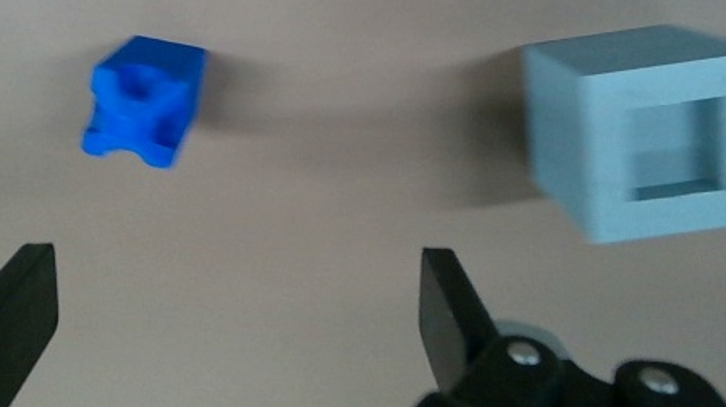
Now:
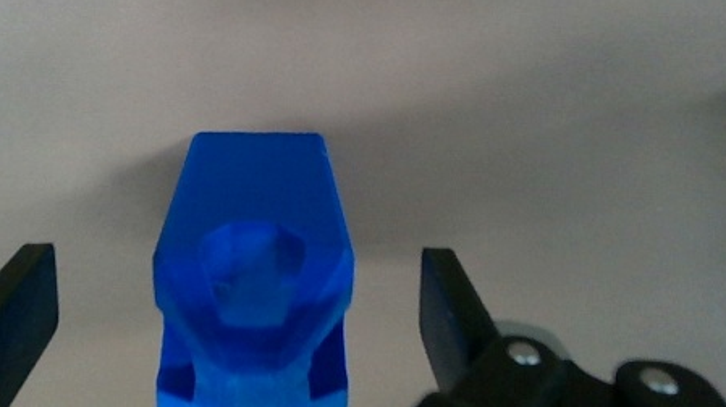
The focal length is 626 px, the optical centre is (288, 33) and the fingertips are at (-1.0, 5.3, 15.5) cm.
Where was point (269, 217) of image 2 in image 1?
[158, 67]
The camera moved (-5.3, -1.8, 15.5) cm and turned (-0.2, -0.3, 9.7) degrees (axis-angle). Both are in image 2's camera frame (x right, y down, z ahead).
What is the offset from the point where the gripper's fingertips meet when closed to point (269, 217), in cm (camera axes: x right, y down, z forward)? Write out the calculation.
Same point in image 1: (158, 67)
Lens distortion: small
With the camera's turn undone = (158, 67) rotated by (0.2, 0.3, -9.7) degrees = (169, 86)
Parallax in y = 86 - 217 = -131 px
Pixels from centre = 86 - 33 = 53 px
Depth = (focal length * move down - pixels from centre * move ahead) / parallax = (626 * (-1.8) - 53 * 15.5) / (-131) = (-1126.8 - 821.5) / (-131) = -1948.3 / (-131) = 14.9 cm
Right of the camera = (x - centre x) * depth / focal length = (269 - 288) * 14.9 / 626 = -0.5 cm
Down from the camera = (y - centre y) * depth / focal length = (217 - 33) * 14.9 / 626 = 4.4 cm
Offset = (right, down, depth) - fingertips = (-0.5, 4.4, 14.9) - (-1.0, 5.3, 15.5) = (0.5, -0.9, -0.6) cm
Is that point where the fingertips would close? yes
